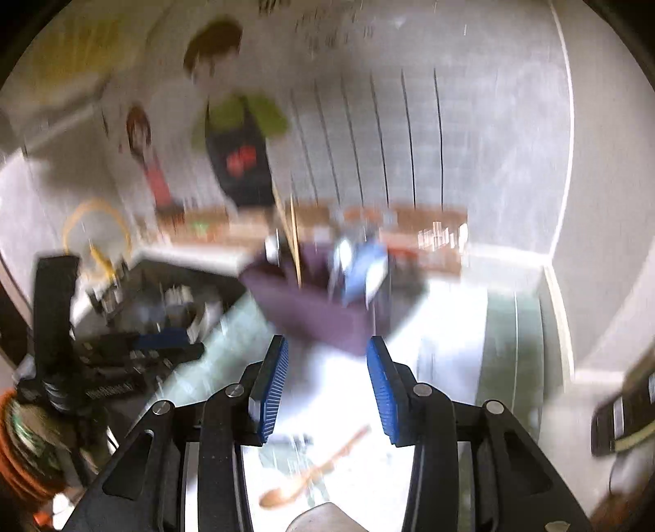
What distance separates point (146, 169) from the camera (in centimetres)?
57.5

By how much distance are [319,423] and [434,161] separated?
35.1 centimetres

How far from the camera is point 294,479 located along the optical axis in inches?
7.83

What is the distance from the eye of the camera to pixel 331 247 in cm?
32.2

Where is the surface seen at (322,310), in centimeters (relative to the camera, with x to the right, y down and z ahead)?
(-0.3, 3.4, 26.5)

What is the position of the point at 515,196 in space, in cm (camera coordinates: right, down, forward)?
(25.3, -10.9, 25.3)

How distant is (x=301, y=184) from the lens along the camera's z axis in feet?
1.321

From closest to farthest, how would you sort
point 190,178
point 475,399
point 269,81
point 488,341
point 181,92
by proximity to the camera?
point 475,399, point 488,341, point 269,81, point 181,92, point 190,178

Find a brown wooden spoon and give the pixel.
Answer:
(311, 471)

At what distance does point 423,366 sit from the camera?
27.4cm

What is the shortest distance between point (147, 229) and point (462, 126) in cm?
106.7

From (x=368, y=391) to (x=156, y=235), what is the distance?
91.6 cm

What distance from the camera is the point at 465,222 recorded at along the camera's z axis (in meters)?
0.315

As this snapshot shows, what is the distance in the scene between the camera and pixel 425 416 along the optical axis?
6.4 centimetres

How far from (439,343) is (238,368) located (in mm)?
274

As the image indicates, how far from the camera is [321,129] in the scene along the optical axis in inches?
12.68

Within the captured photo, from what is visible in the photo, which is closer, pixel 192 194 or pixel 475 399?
pixel 475 399

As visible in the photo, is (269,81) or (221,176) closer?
(269,81)
